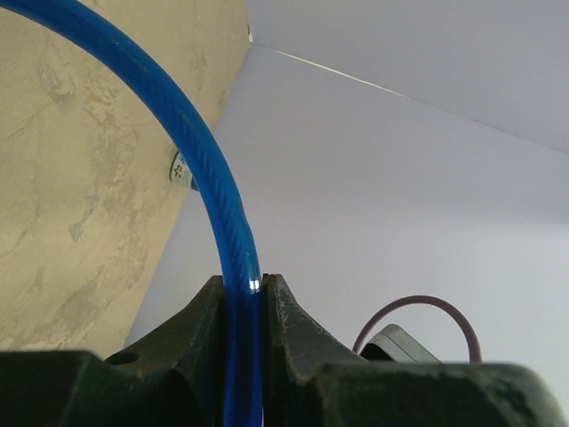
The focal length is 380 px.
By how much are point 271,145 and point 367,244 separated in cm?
29.1

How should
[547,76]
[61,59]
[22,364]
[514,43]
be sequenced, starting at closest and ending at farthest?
[22,364], [61,59], [514,43], [547,76]

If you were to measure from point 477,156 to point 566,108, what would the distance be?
17.1cm

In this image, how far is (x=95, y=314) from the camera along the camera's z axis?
529 millimetres

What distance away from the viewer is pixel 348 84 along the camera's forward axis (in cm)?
85.3

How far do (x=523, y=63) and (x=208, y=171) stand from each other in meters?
0.715

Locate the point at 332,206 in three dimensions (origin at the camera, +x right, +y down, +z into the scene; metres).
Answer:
(0.098, -0.014, 0.810)

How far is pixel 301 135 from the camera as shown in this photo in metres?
0.831

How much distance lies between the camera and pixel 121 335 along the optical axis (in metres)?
0.679

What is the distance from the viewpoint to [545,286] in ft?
2.611

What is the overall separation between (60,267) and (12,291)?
0.067 meters

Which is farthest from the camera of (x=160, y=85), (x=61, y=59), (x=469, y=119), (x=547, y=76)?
(x=469, y=119)

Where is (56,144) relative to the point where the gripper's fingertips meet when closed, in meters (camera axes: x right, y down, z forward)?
(-0.181, -0.085, 0.169)

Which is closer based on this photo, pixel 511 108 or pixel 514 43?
pixel 514 43

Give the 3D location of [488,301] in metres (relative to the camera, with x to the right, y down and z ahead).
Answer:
(0.415, 0.179, 0.789)

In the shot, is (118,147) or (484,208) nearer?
(118,147)

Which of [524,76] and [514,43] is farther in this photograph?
[524,76]

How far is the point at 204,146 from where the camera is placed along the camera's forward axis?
11.5 centimetres

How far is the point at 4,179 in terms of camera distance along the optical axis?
0.273 metres

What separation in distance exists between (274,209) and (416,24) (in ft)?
1.382

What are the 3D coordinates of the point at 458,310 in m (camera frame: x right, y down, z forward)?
(0.351, 0.198, 0.783)

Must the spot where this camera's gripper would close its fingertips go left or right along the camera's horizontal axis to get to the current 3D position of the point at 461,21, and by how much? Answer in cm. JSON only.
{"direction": "right", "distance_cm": 28.7}

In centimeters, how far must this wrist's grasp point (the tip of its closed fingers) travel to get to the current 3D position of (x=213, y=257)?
65.3

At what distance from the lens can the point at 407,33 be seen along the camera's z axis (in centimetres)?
66.4

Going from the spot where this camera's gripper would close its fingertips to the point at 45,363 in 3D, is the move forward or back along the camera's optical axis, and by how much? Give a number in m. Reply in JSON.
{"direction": "back", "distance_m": 0.115}

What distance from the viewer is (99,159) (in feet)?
1.286

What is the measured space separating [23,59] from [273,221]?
1.914ft
